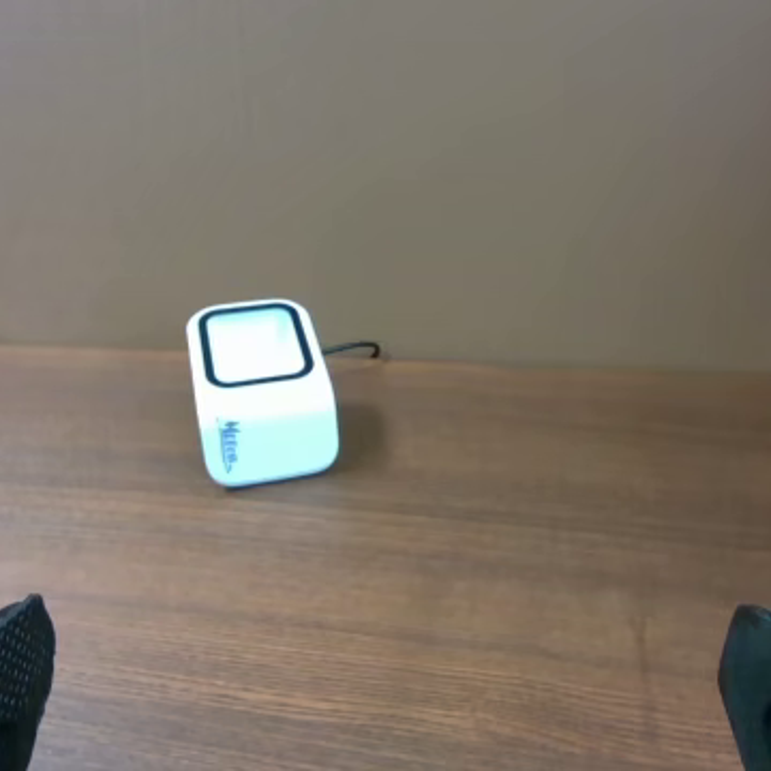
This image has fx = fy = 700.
1. Grasp planning: width of the white barcode scanner?
around 87 millimeters
2. camera to the white barcode scanner distance pls
around 456 millimeters
